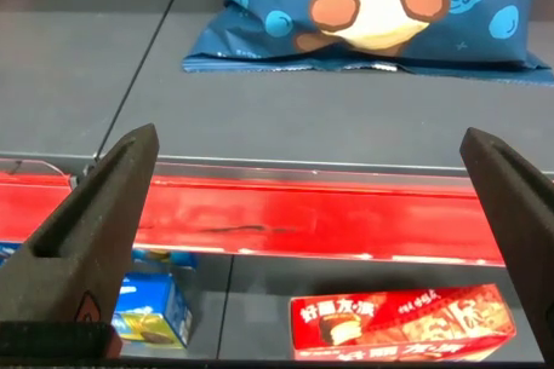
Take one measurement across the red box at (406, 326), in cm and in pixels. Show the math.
Physical size ≈ 24.1 cm
Edge pixels: (292, 335), (513, 319)
Size in pixels = √((513 − 292)² + (335 − 319)²) = 222 px
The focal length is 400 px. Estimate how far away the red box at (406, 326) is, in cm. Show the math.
Depth = focal length × physical size ÷ size in pixels = 400 × 24.1 ÷ 222 = 43.4 cm
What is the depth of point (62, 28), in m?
0.266
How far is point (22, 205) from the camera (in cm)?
20.0
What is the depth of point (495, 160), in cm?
10.4
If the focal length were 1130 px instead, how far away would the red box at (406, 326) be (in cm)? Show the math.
Depth = focal length × physical size ÷ size in pixels = 1130 × 24.1 ÷ 222 = 122.7 cm
